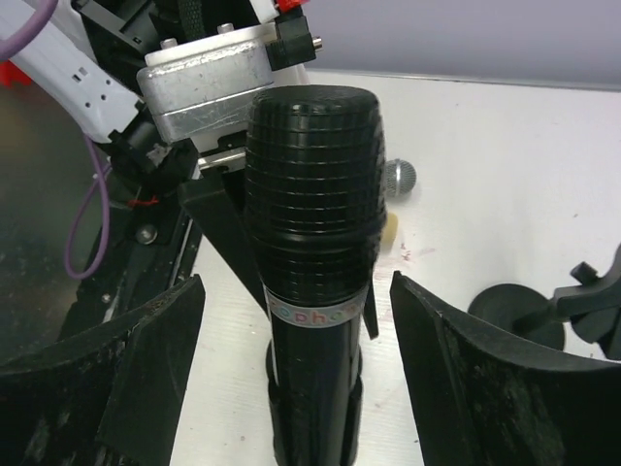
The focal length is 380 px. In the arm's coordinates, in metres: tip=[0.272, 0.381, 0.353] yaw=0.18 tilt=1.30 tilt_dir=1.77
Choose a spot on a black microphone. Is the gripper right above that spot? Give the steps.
Black microphone: at (312, 233)
Spot straight below the gripper: (326, 368)
Error right in the picture ≈ 0.009 m (measured in the arm's xy plane; from this camera angle, the point appears left of the landing spot)
Error up in the picture ≈ 0.004 m
Picture right, in the arm's axes = (cos(yaw), sin(yaw)) = (cos(0.18), sin(0.18)) = (0.984, 0.179)
Picture up, in the arm's axes = (-sin(yaw), cos(yaw)) = (-0.179, 0.984)
Move = error right × picture right + error up × picture up = 0.009 × (0.984, 0.179) + 0.004 × (-0.179, 0.984) = (0.008, 0.006) m
Goal = tip + move = (0.272, 0.381) + (0.008, 0.006) = (0.280, 0.387) m
Distance to move = √(0.008² + 0.006²) = 0.010 m
Lined up (within 0.02 m)? 0.010 < 0.02, so yes
